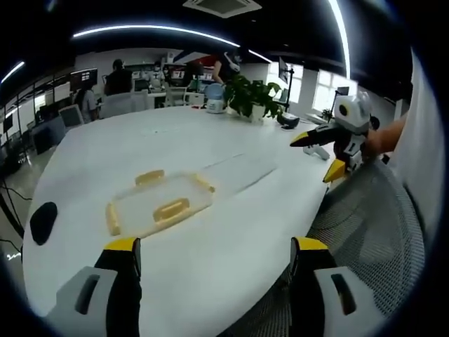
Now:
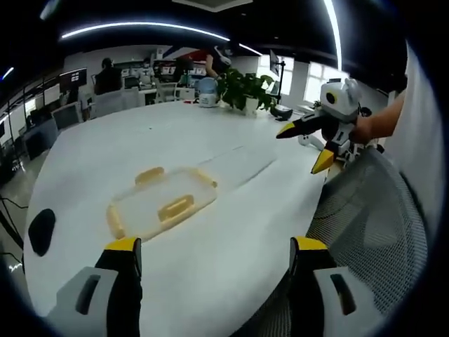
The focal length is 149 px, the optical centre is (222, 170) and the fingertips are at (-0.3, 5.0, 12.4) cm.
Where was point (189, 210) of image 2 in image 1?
[184, 212]
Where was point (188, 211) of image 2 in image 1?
[183, 214]
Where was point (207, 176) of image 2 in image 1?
[205, 181]
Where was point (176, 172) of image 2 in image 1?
[176, 176]
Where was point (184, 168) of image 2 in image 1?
[184, 173]
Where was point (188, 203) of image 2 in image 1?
[183, 206]
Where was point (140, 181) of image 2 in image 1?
[141, 182]
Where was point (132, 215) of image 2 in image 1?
[130, 214]
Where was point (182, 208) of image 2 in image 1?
[176, 211]
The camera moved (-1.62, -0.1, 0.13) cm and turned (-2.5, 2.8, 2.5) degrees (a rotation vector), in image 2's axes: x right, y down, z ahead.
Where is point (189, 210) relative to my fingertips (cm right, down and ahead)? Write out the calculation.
Same point in image 1: (184, 212)
Lens distortion: small
With the camera's turn undone = (184, 212) rotated by (2.5, -2.8, -2.5) degrees = (178, 207)
Shift in x = 178 - 189 = -11 px
Pixels from centre = 178 - 222 = -44 px
Depth = (focal length · move right - pixels from centre · move ahead) / shift = (149 · (-1.62) - (-44) · 0.13) / (-11) = (-241.38 - (-5.72)) / (-11) = -235.66 / (-11) = 21.4 cm
Right of the camera ≈ -5.0 cm
Down from the camera ≈ 6.0 cm
Offset = (right, down, depth) - fingertips = (-5.0, 6.0, 21.4) - (-0.3, 5.0, 12.4) = (-4.7, 1.0, 9.0) cm
If I closed now, would that point be between the fingertips? no
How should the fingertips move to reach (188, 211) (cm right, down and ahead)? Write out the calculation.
Same point in image 1: (183, 214)
Lens distortion: small
With the camera's turn undone = (183, 214) rotated by (2.5, -2.8, -2.5) degrees = (177, 209)
Shift in x = 177 - 188 = -11 px
Pixels from centre = 177 - 222 = -45 px
Depth = (focal length · move right - pixels from centre · move ahead) / shift = (149 · (-1.62) - (-45) · 0.13) / (-11) = (-241.38 - (-5.85)) / (-11) = -235.53 / (-11) = 21.4 cm
Right of the camera ≈ -5.1 cm
Down from the camera ≈ 6.3 cm
Offset = (right, down, depth) - fingertips = (-5.1, 6.3, 21.4) - (-0.3, 5.0, 12.4) = (-4.8, 1.3, 9.0) cm
If I closed now, would that point be between the fingertips? no
